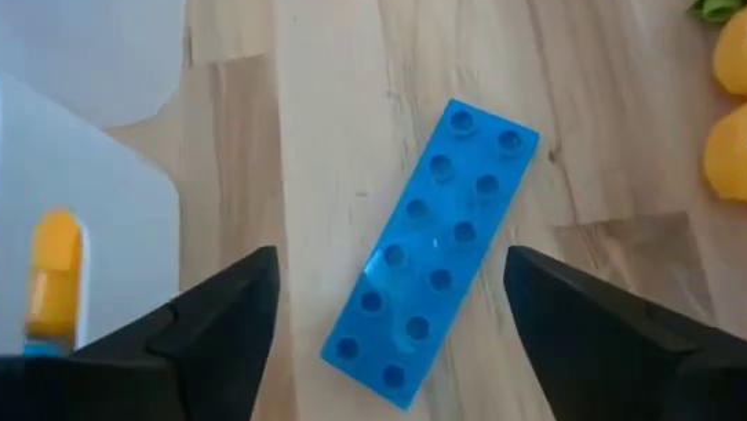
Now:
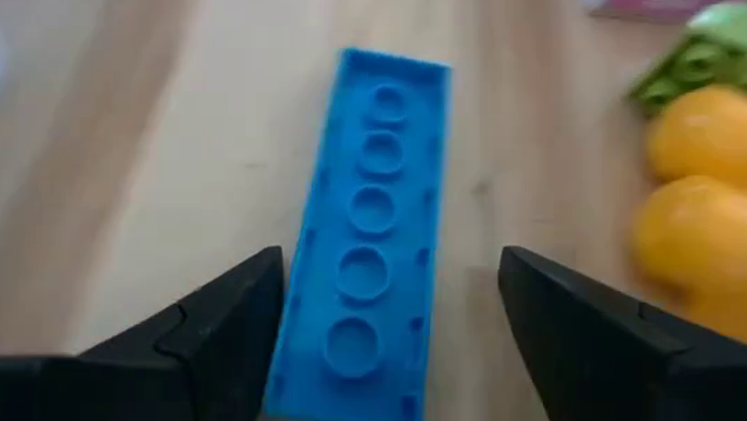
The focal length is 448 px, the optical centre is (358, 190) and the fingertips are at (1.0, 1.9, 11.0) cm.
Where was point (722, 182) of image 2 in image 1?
out of view
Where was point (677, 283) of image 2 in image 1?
out of view
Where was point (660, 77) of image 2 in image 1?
out of view
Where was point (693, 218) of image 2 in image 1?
out of view
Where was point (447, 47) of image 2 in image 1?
[491, 16]
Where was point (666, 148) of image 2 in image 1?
[729, 72]
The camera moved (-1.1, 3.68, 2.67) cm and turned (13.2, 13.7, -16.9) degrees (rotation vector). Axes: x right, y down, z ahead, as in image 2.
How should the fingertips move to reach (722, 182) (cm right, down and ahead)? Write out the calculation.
In image 1: out of view, so can't triangulate
Depth by eye ≈ 10.4 cm
Right of the camera ≈ 8.6 cm
Down from the camera ≈ -0.2 cm
Offset = (right, down, depth) − fingertips = (8.6, -0.2, 10.4) − (1.0, 1.9, 11.0) = (7.6, -2.1, -0.6) cm
Between the fingers? no
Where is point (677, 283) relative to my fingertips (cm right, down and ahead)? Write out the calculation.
In image 1: out of view, so can't triangulate
Depth by eye ≈ 11.0 cm
Right of the camera = (x − centre x) × depth / focal length = (677 − 358) × 11.0 / 448 = 7.8 cm
Down from the camera = (y − centre y) × depth / focal length = (283 − 190) × 11.0 / 448 = 2.3 cm
Offset = (right, down, depth) − fingertips = (7.8, 2.3, 11.0) − (1.0, 1.9, 11.0) = (6.8, 0.4, 0.0) cm
Between the fingers? no
